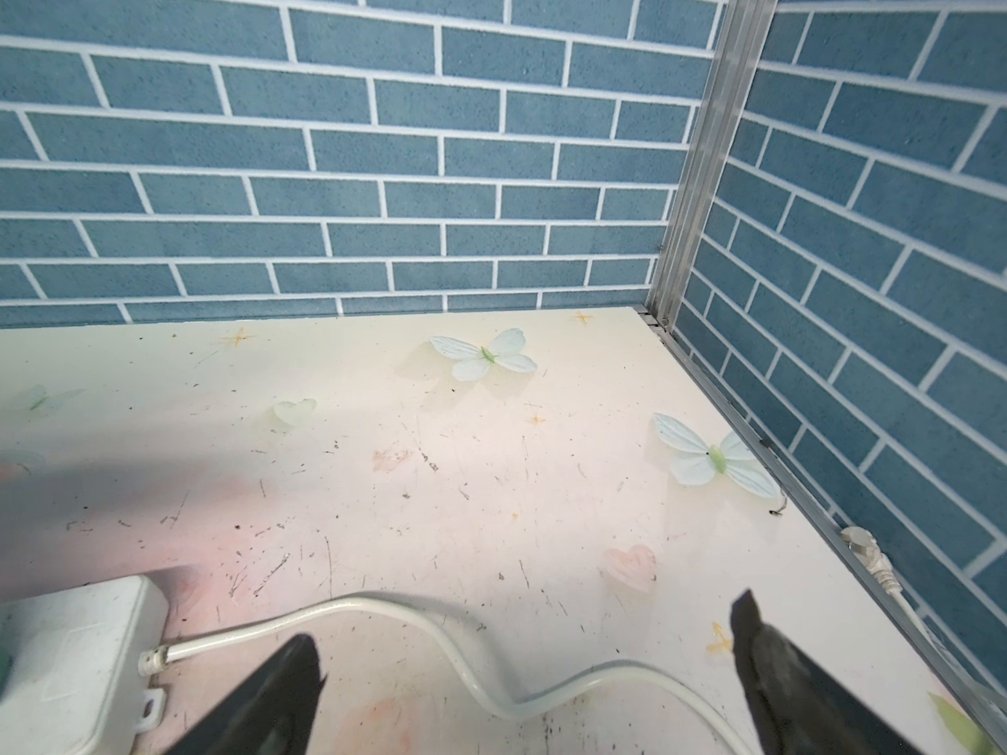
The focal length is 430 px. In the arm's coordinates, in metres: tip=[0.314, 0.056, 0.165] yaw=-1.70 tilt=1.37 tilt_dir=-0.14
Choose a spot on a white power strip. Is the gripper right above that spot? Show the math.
White power strip: pixel (67, 715)
Where the gripper would land: below the picture
Gap right in the picture ≈ -0.185 m
Gap up in the picture ≈ 0.026 m
Picture right, in the arm's axes = (cos(yaw), sin(yaw)) = (cos(-1.70), sin(-1.70)) = (-0.129, -0.992)
Picture up, in the arm's axes = (-sin(yaw), cos(yaw)) = (0.992, -0.129)
Move = gap right * picture right + gap up * picture up = -0.185 * (-0.129, -0.992) + 0.026 * (0.992, -0.129) = (0.050, 0.180) m
New position = tip + move = (0.314, 0.056) + (0.050, 0.180) = (0.364, 0.236) m
Distance to move = sqrt(0.050^2 + 0.180^2) = 0.187 m
Lined up (within 0.02 m)? 0.187 >= 0.02, so no
